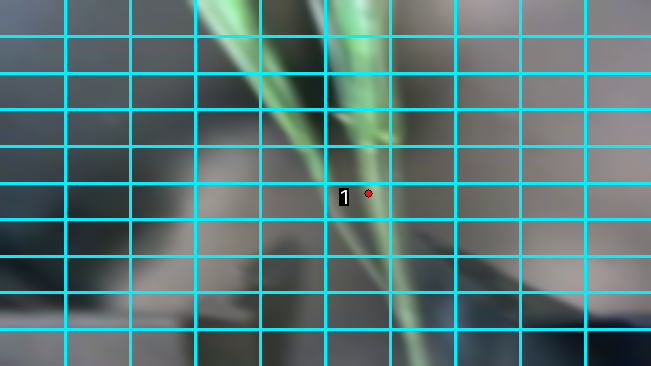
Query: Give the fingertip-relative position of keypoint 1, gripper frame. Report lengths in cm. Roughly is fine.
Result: right by 1; up by 1; forward by 3
